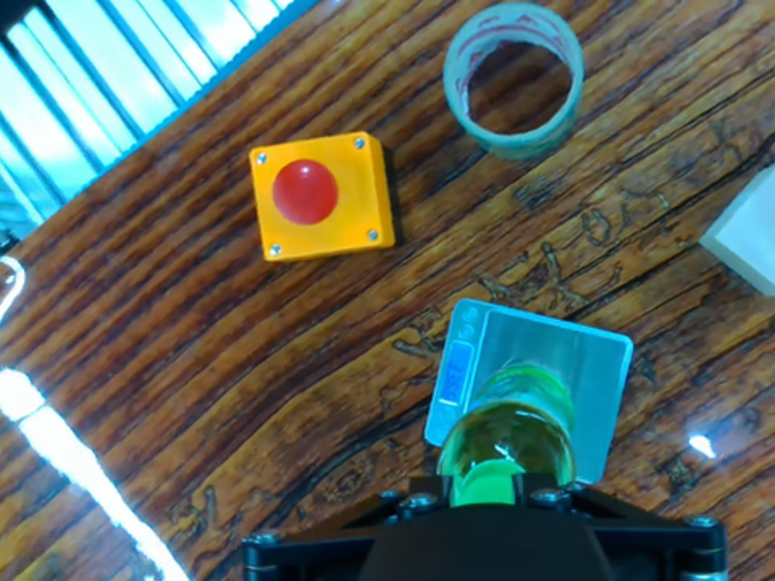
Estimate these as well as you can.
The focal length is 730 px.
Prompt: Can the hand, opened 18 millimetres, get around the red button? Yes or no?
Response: no

